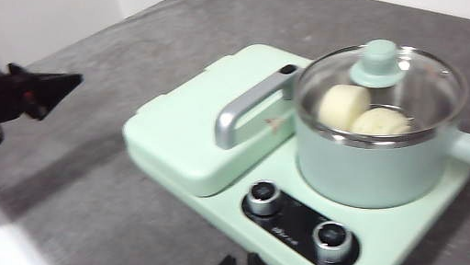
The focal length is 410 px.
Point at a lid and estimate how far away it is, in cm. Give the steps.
Pixel: (408, 94)
Endpoints: (302, 74), (456, 116)
Span in the image = sqrt((456 - 302)^2 + (116 - 74)^2) = 160 px
True span: about 15.2 cm
Distance from the camera = focal length * true span / span in the image = 410 * 15.2 / 160 = 39.0 cm
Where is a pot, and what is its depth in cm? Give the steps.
Pixel: (367, 170)
Endpoints: (392, 42), (418, 197)
Span in the image = sqrt((418 - 392)^2 + (197 - 42)^2) = 157 px
True span: about 14.9 cm
Distance from the camera = focal length * true span / span in the image = 410 * 14.9 / 157 = 38.9 cm
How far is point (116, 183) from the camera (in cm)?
57.1
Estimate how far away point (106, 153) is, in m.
0.62
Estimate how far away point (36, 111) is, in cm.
50.7
